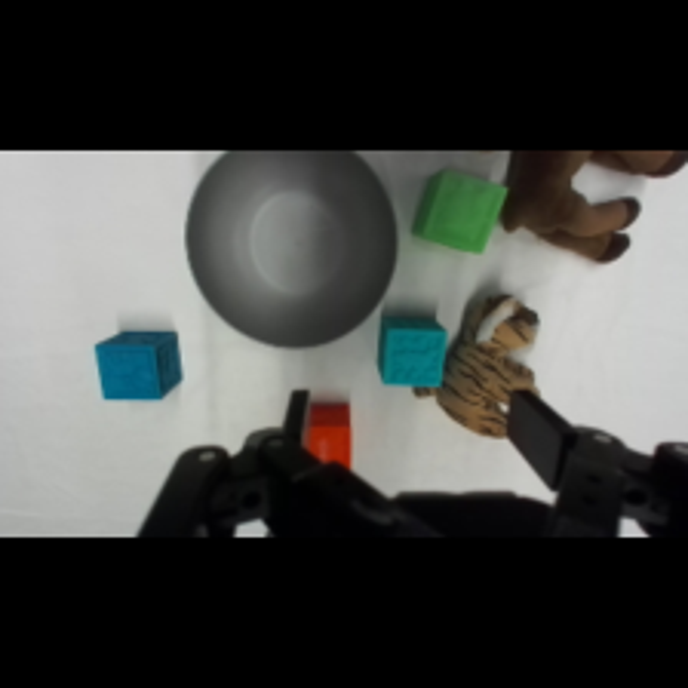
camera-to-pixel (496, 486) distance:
0.439 metres
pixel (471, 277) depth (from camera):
0.370 metres
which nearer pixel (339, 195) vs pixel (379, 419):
Pixel (339, 195)
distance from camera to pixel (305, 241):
0.357 metres
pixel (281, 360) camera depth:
0.394 metres
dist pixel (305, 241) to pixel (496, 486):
0.354 metres
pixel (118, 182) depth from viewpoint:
0.344 metres
